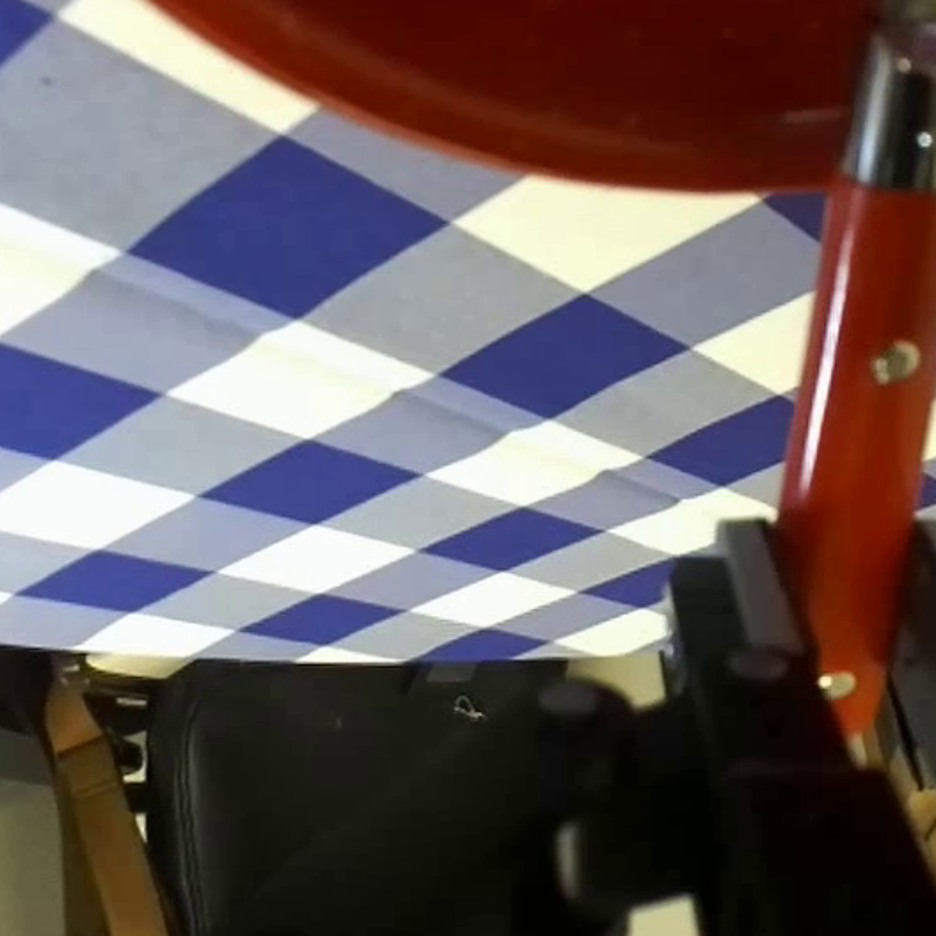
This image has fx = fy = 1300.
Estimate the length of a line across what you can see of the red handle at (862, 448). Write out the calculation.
Real span: about 1.5 cm
Edges: (790, 436), (921, 459)
Span in pixels = sqrt((921 - 790)^2 + (459 - 436)^2) = 133 px
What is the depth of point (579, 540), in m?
0.424
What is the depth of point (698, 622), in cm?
14.2
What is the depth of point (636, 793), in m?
0.114
